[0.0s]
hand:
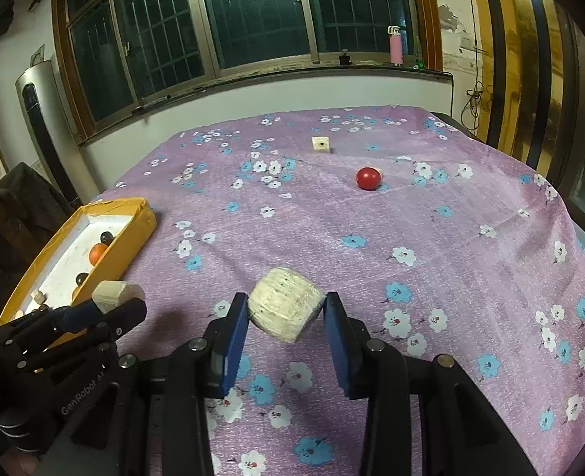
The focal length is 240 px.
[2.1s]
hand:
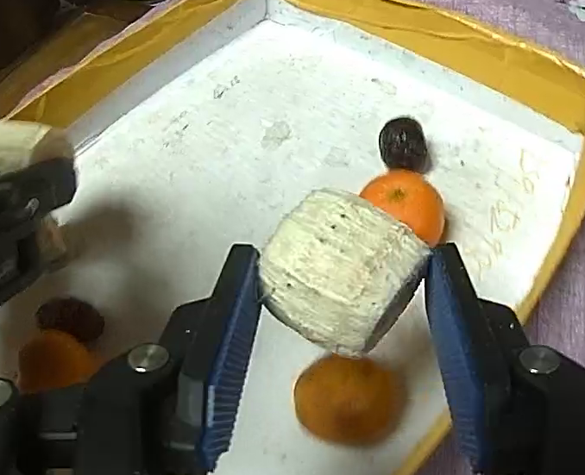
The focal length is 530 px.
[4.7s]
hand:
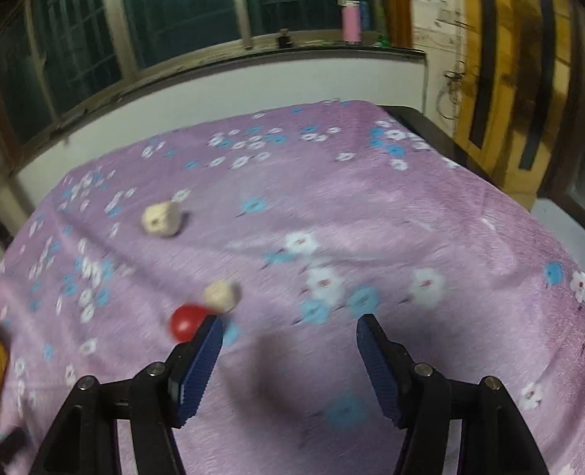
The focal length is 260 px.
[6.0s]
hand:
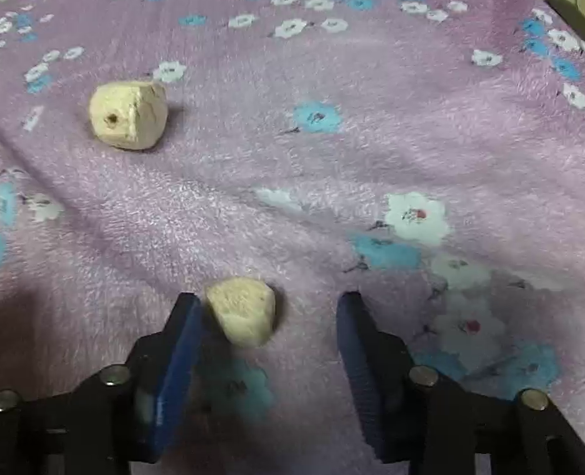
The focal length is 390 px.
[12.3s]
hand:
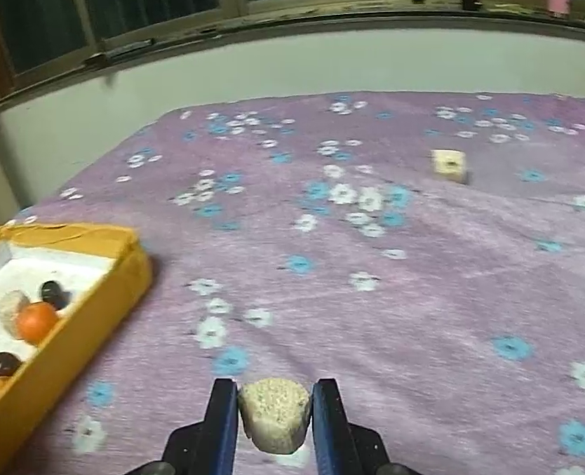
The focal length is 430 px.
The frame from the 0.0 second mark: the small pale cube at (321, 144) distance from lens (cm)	35.4
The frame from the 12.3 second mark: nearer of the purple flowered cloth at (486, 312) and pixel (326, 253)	purple flowered cloth at (486, 312)
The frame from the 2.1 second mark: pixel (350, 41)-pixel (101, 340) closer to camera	pixel (101, 340)
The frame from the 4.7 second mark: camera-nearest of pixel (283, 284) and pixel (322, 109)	pixel (283, 284)
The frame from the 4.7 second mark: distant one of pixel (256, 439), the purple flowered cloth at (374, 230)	purple flowered cloth at (374, 230)
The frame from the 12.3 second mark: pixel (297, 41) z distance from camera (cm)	122.5
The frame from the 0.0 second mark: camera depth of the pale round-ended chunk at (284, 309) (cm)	9.9
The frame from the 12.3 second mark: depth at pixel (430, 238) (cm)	30.9
